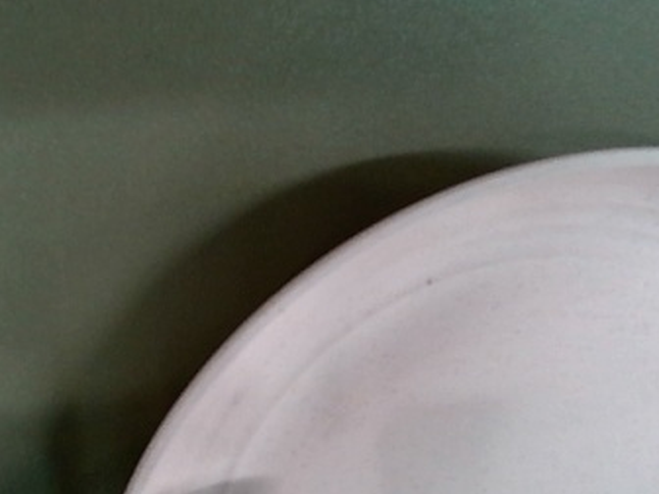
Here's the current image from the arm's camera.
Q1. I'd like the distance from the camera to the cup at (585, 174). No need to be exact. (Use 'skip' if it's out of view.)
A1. skip

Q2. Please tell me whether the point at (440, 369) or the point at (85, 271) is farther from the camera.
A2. the point at (440, 369)

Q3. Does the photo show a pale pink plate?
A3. yes

